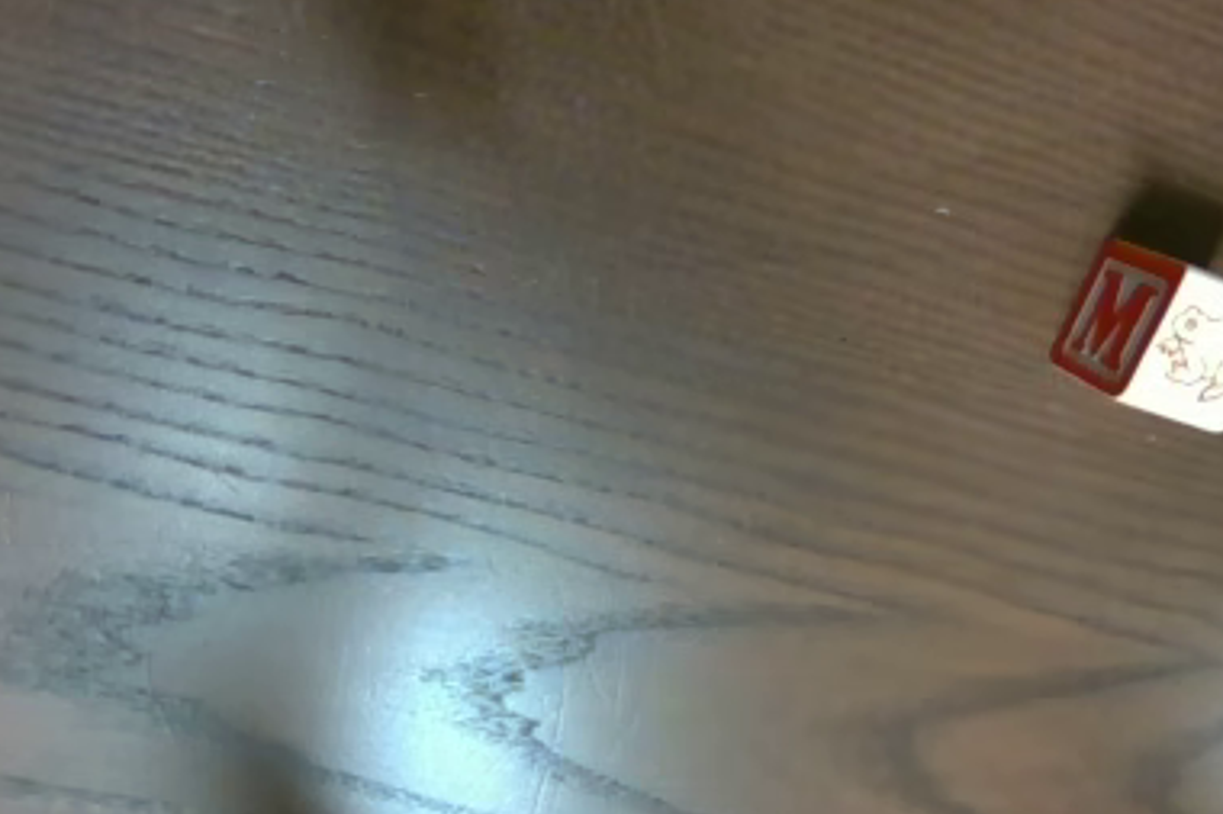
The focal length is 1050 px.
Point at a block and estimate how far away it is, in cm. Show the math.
Position in the image: (1169, 336)
Edges: (1141, 407), (1199, 267)
Apparent size = √((1199 - 1141)² + (407 - 267)²) = 152 px
True size ≈ 3.0 cm
Distance from the camera = focal length · true size / apparent size = 1050 · 3.0 / 152 = 20.7 cm
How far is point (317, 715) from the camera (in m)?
0.24
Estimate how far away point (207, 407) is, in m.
0.21
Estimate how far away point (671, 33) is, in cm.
19.4
